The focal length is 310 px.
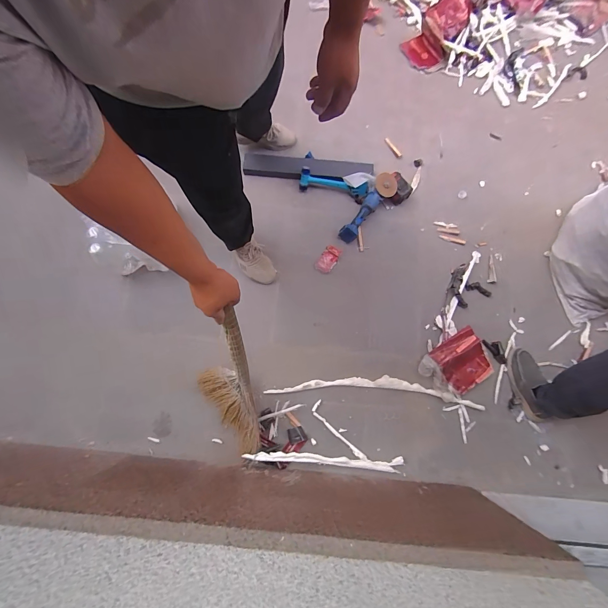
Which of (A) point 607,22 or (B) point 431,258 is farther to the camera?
(A) point 607,22

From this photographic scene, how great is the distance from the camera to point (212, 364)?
123.4cm

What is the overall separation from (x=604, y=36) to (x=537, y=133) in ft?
1.948

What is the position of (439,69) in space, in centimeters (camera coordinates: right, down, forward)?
(63.2, -109.4, 143.8)

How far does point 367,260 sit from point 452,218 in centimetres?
41.1

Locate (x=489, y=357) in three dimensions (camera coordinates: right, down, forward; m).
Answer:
(0.739, 0.213, 1.227)

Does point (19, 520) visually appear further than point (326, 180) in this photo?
No

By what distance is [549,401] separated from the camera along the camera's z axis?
112.1 centimetres

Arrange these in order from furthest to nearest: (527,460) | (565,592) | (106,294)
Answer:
1. (106,294)
2. (527,460)
3. (565,592)

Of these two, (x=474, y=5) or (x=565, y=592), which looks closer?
(x=565, y=592)

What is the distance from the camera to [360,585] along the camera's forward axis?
0.582m

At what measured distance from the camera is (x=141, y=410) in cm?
115.5

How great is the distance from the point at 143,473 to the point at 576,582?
42.57 inches

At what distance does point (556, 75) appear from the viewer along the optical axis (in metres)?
1.390

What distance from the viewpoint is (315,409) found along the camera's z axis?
1159 millimetres

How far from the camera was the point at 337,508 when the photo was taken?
2.663 ft

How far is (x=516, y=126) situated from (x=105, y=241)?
1.749m

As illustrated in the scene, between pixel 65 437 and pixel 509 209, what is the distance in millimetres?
1957

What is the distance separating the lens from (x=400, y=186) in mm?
1279

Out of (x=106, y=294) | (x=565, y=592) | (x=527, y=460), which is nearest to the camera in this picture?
(x=565, y=592)

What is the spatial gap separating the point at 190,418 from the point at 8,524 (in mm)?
538

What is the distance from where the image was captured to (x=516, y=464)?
1.149 m

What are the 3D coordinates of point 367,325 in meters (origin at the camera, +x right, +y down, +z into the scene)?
(0.259, 0.088, 1.253)
